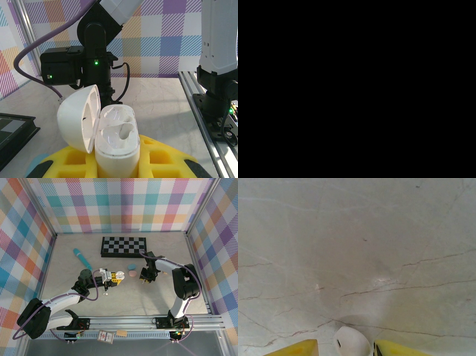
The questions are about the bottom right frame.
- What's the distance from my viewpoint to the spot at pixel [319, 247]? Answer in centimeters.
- Looks like 7.8 centimeters.
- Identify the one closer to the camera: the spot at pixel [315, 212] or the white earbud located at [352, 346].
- the spot at pixel [315, 212]
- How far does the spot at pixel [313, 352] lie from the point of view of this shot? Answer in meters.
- Depth: 0.079 meters.
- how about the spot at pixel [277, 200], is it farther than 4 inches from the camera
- no
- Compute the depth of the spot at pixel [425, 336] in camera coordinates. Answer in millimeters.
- 90 millimeters or so.
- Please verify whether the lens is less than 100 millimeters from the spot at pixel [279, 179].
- yes
